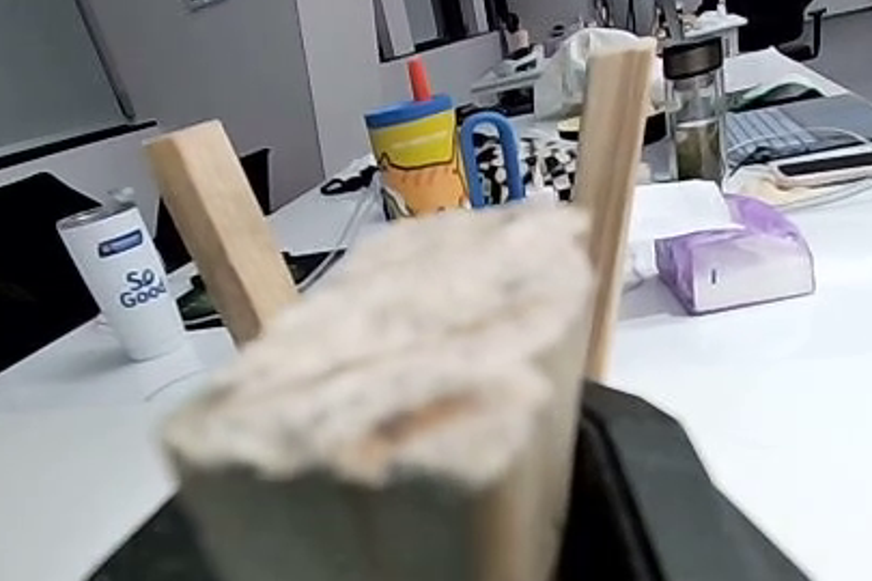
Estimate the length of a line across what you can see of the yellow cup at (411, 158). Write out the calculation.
Physical size ≈ 7.5 cm
Edge pixels: (379, 165), (459, 150)
Size in pixels = √((459 − 379)² + (165 − 150)²) = 81 px
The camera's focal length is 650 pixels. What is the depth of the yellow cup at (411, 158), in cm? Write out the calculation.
Distance = focal length × physical size ÷ size in pixels = 650 × 7.5 ÷ 81 = 60.2 cm
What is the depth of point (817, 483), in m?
0.342
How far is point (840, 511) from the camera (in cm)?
32.0
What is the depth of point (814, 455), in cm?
36.1
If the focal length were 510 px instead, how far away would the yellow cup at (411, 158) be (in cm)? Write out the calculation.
Distance = focal length × physical size ÷ size in pixels = 510 × 7.5 ÷ 81 = 47.2 cm
